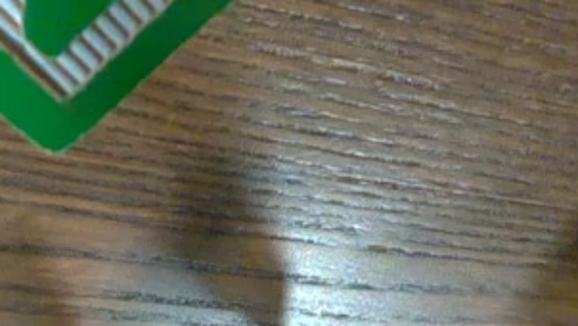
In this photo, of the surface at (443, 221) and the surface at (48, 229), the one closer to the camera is the surface at (48, 229).
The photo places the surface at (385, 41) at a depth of 8.7 centimetres.
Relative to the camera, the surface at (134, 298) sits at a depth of 9.3 centimetres.
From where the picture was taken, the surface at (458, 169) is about 10.0 centimetres away.
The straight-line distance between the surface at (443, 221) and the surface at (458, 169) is 0.9 centimetres.
